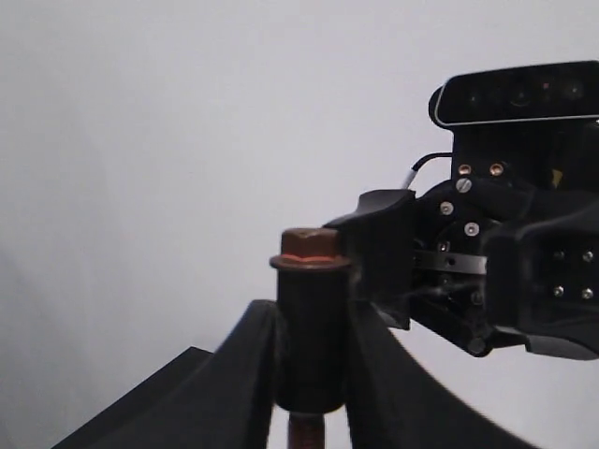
* **pixel (447,249) distance from lens:** 199 mm
* **which farther pixel (198,387) vs the black sleeve at (309,359):** the black sleeve at (309,359)
* **distance from camera to pixel (357,154):** 646 mm
* **estimated depth of pixel (140,339):** 895 mm
